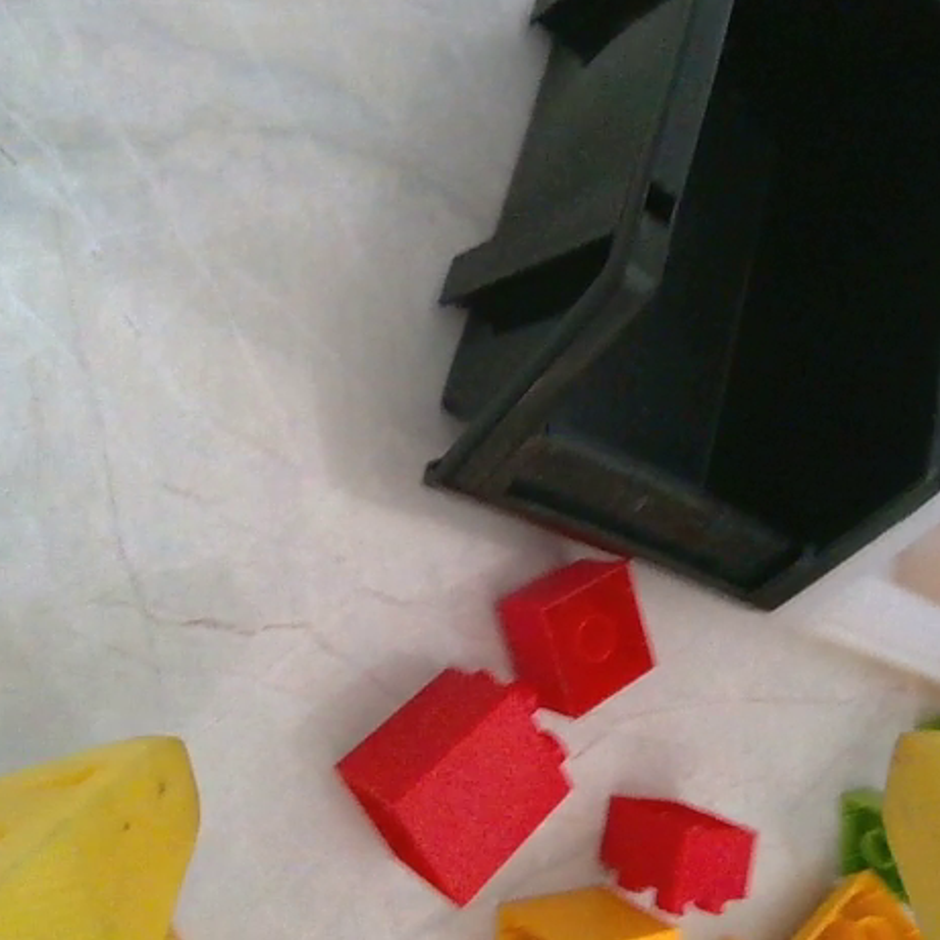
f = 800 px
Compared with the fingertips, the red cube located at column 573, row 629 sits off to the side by 0.010 meters right.
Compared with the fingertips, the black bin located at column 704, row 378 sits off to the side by 0.056 meters right.
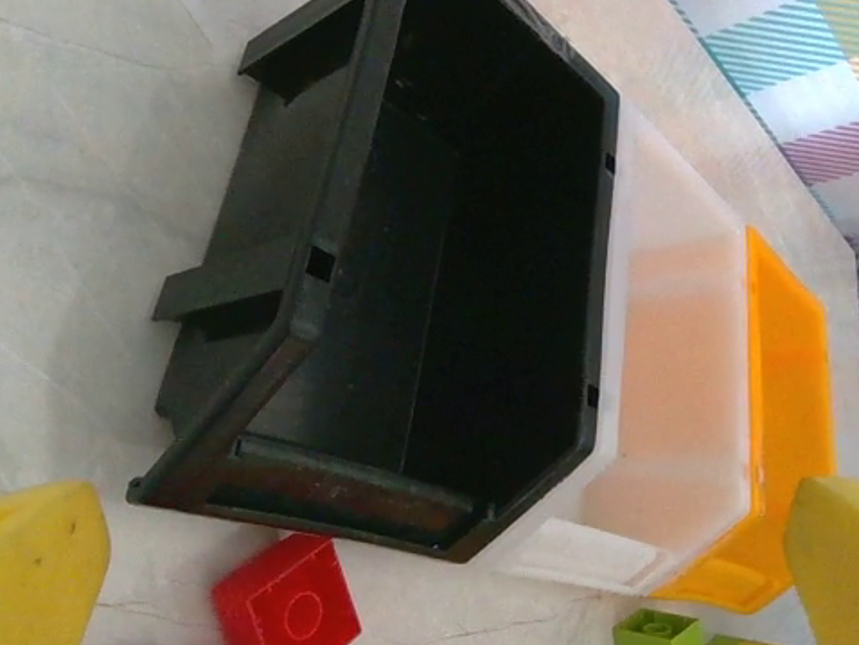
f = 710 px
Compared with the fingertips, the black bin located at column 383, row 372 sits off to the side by 0.021 meters left.
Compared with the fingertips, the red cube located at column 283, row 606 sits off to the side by 0.045 meters left.
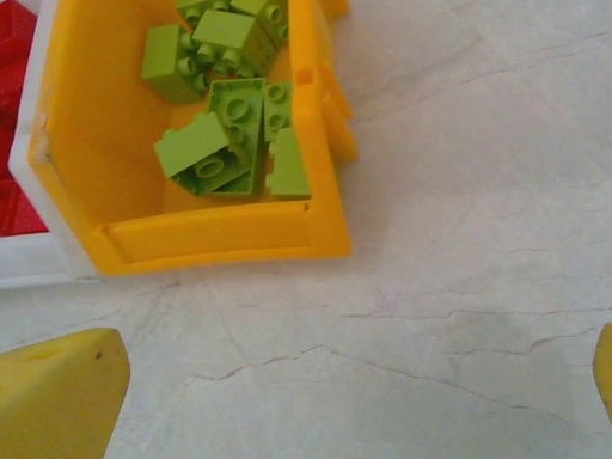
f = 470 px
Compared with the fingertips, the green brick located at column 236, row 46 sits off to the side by 0.061 meters left.
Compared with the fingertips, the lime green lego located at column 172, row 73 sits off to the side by 0.094 meters left.
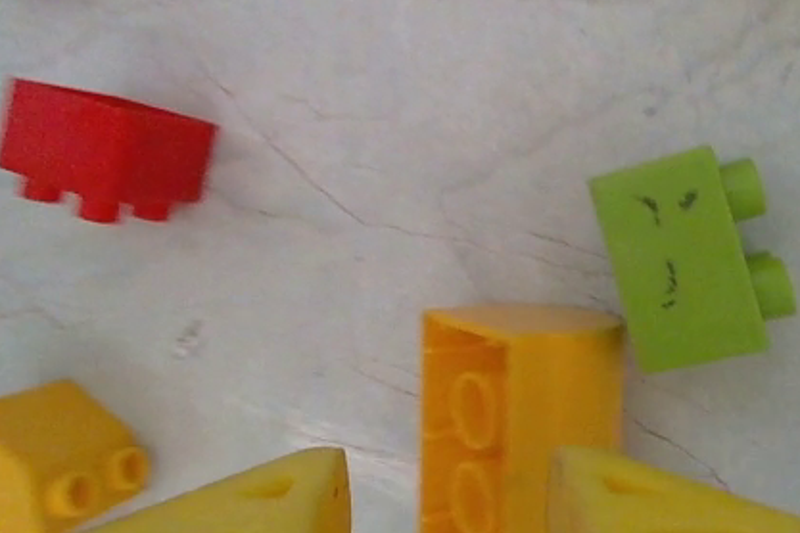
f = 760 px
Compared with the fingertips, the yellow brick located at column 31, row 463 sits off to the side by 0.086 meters left.
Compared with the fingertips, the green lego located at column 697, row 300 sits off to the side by 0.038 meters right.
